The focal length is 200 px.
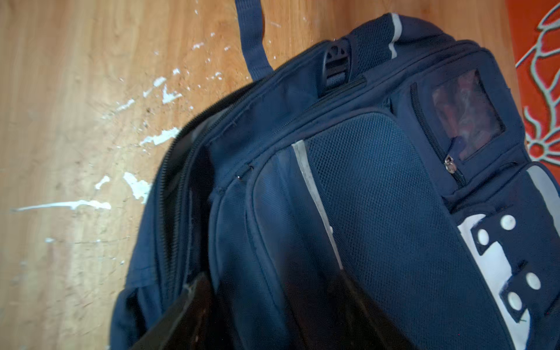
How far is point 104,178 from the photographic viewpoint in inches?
5.75

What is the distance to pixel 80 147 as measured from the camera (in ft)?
0.471

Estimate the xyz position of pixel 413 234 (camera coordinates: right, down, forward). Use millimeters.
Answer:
(110, 49, 154)

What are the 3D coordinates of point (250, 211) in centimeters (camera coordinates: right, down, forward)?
(-1.4, 2.4, 11.7)

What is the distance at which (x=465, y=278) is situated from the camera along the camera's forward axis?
0.161 m

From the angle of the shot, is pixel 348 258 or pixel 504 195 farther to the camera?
pixel 504 195

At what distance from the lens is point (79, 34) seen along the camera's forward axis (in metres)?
0.151

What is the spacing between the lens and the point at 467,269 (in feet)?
0.537

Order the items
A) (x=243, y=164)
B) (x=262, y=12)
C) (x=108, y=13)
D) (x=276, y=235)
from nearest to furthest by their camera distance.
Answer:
(x=276, y=235)
(x=243, y=164)
(x=108, y=13)
(x=262, y=12)

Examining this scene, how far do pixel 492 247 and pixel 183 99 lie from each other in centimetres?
32.0

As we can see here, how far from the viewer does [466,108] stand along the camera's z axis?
0.724 feet

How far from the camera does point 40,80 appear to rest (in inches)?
5.54

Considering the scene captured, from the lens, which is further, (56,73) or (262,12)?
(262,12)

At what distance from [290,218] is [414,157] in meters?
0.123

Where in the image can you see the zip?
(163, 188)

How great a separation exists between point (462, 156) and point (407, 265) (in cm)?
14.2

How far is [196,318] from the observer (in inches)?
3.06

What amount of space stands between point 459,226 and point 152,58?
305 millimetres
